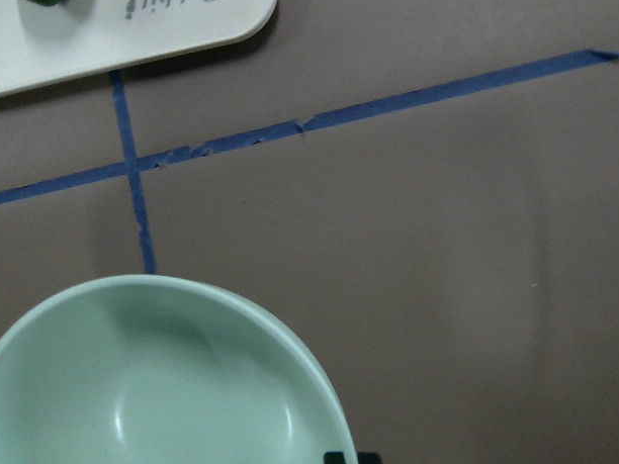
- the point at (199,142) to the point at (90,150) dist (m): 0.089
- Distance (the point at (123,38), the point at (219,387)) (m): 0.265
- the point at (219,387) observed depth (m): 0.195
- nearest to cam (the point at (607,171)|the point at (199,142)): point at (607,171)
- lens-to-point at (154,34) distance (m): 0.330
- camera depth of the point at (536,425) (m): 0.283
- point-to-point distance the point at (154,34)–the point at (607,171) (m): 0.307
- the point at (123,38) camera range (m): 0.335
